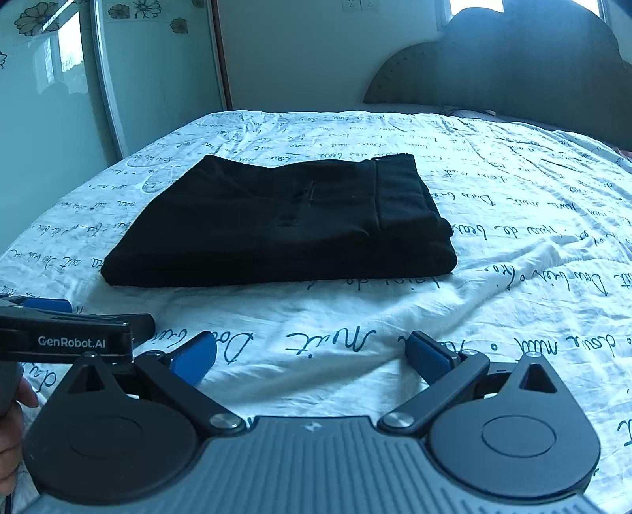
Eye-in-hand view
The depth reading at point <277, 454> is 5 cm.
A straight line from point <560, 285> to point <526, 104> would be 141 cm long.
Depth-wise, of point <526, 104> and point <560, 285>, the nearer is point <560, 285>.
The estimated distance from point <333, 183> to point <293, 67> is 136 cm.
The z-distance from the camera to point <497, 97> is 102 cm.
